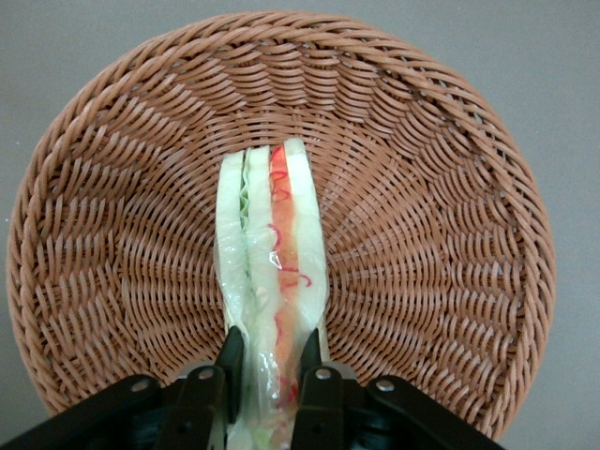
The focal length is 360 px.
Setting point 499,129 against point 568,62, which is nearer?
point 499,129

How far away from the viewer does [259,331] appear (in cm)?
14.0

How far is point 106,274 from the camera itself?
236 millimetres

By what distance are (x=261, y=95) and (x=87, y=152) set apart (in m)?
0.10

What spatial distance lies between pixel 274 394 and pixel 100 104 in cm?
15.9

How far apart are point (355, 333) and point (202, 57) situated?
7.32 inches

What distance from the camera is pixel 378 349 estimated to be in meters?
0.24

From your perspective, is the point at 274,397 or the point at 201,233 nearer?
the point at 274,397

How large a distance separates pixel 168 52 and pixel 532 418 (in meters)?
0.34

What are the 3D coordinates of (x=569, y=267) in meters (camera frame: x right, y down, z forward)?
(0.183, 0.026, 0.247)

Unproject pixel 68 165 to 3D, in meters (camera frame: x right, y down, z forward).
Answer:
(-0.124, -0.034, 0.192)

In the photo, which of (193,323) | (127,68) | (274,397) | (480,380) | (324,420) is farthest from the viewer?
(193,323)

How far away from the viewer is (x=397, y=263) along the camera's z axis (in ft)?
0.76

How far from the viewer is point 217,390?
11.0 centimetres

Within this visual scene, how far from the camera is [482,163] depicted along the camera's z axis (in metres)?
0.18

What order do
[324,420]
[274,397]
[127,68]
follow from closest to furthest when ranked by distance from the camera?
[324,420]
[274,397]
[127,68]

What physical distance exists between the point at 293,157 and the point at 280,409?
0.356 ft

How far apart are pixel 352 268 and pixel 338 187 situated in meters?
0.05

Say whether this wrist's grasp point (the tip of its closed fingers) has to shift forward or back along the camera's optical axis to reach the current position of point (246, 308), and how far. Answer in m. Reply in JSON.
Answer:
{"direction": "back", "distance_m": 0.018}

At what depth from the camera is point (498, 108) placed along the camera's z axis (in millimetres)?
232

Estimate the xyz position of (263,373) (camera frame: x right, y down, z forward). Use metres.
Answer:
(-0.014, 0.054, 0.136)

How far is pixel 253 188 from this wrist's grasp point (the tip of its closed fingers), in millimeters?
72

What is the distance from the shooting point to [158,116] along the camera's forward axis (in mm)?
204

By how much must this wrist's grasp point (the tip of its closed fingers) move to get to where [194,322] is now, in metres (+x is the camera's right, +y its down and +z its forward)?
(-0.060, 0.009, 0.079)

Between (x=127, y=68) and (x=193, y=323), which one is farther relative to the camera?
(x=193, y=323)

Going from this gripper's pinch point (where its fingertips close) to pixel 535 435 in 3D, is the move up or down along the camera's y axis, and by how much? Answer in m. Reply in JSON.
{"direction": "down", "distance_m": 0.099}

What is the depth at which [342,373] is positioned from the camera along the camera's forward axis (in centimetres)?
16.2
